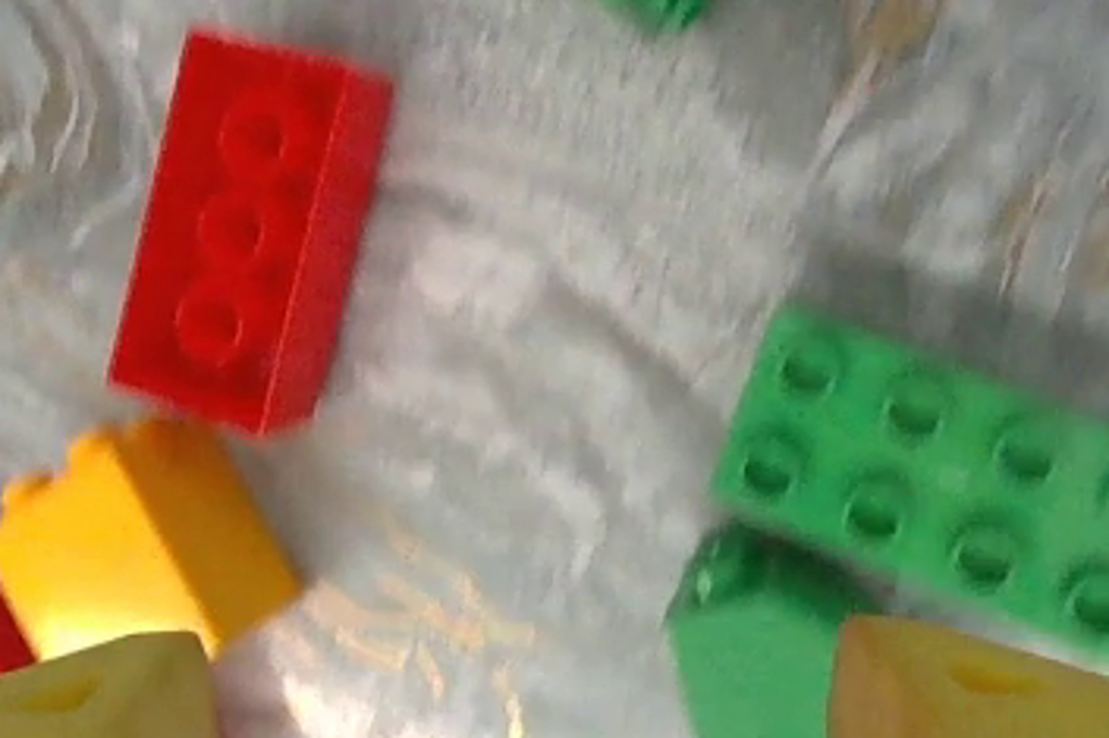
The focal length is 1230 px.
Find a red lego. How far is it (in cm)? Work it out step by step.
Position in the image: (259, 230)
Endpoints: (207, 421), (295, 48)
Apparent size = √((295 - 207)² + (421 - 48)²) = 383 px
Actual size ≈ 6.4 cm
Depth = focal length × actual size / apparent size = 1230 × 6.4 / 383 = 20.6 cm
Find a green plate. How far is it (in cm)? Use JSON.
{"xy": [962, 485], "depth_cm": 17.6}
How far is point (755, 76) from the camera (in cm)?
20.4
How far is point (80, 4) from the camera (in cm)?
24.0
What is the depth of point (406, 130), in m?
0.221
